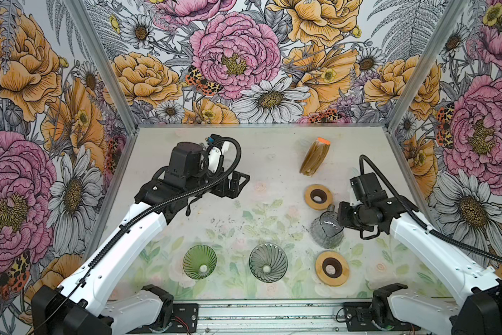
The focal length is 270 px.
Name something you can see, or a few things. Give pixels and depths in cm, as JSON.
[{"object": "brown coffee filter stack", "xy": [315, 154], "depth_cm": 104.7}, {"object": "grey glass dripper", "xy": [268, 262], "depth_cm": 83.0}, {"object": "green glass dripper", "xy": [199, 262], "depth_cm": 83.0}]
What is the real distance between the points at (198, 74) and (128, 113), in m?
0.378
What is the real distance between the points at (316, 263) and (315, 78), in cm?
69.6
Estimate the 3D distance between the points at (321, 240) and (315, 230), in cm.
3.8
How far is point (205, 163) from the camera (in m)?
0.708
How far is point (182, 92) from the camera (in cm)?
115.5
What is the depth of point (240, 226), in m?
0.932
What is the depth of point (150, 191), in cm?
53.4
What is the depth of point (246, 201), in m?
0.989
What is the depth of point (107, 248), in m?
0.441
